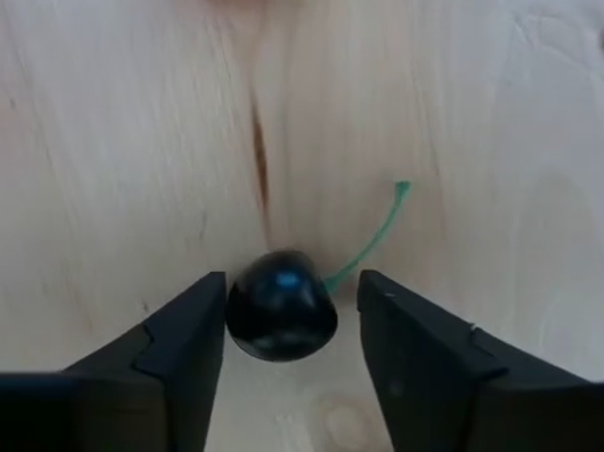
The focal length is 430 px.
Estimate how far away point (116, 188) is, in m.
0.11
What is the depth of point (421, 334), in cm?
7.2
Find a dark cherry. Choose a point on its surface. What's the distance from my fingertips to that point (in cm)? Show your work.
Where the fingertips would meet: at (296, 292), depth ≈ 11.0 cm
Dark cherry: at (280, 322), depth ≈ 9.6 cm
Forward = object depth − fingertip depth = 9.6 − 11.0 = -1.4 cm
Right of the fingertips ≈ -0.5 cm
Down from the fingertips ≈ 0.5 cm
Distance = √(forward² + right² + down²) = √((-1.4)² + (-0.5)² + 0.5²) = 1.6 cm
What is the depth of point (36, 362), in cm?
12.3
